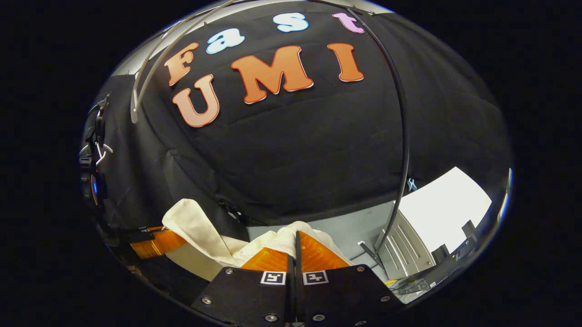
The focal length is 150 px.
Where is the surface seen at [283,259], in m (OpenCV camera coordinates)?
(-0.007, 0.079, 0.089)

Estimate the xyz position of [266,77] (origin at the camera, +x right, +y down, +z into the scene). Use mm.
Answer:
(-130, -512, 594)

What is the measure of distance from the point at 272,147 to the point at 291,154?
12.1cm

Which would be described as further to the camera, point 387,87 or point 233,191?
point 233,191

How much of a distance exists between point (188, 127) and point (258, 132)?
0.488 metres

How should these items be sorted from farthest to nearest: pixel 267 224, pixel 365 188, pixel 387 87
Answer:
pixel 267 224
pixel 365 188
pixel 387 87

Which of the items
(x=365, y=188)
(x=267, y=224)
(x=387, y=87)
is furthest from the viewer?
(x=267, y=224)

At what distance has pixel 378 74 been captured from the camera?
57.0cm

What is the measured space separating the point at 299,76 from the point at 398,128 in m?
0.730

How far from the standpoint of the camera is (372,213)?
1.111 meters

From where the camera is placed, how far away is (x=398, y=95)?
0.226 meters

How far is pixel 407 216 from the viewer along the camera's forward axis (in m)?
0.407

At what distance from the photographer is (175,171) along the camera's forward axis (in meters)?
0.867

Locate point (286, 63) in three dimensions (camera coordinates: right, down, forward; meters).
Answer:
(-0.029, -0.589, 0.551)

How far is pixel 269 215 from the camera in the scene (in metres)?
1.200

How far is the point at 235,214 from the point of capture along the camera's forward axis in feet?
3.848

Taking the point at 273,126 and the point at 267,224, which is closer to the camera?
the point at 273,126

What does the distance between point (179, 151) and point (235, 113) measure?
565 mm

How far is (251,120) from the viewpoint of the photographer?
2.390ft

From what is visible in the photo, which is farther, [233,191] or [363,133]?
[233,191]

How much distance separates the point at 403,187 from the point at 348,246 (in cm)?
83.5

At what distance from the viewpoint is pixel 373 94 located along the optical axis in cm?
64.1

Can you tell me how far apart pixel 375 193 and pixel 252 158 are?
1.044 meters
